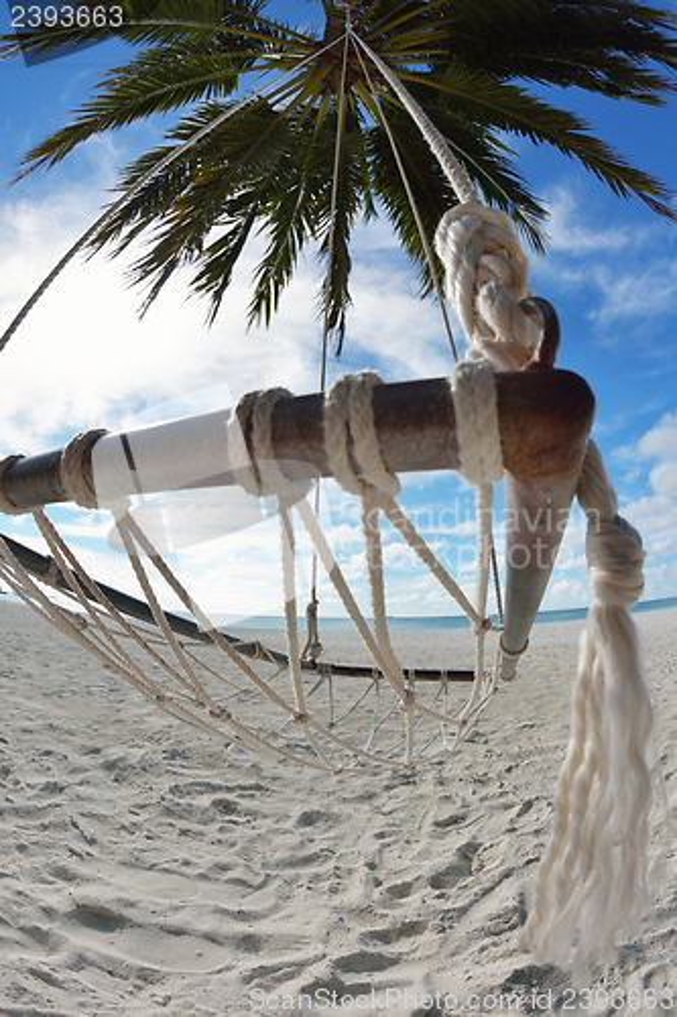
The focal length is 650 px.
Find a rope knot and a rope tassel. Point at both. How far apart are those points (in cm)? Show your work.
Rope knot: at (488, 283), depth ~ 38.1 cm
Rope tassel: at (598, 759), depth ~ 29.5 cm
Offset across the image ~ 24.7 cm
Depth offset = 38.1 - 29.5 = 8.6 cm
Total distance = sqrt(offset across the image**2 + depth offset**2) = sqrt(24.7**2 + 8.6**2) = 26.2 cm
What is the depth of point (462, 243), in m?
0.412
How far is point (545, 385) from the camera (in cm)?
26.1
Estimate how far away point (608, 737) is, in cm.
29.1
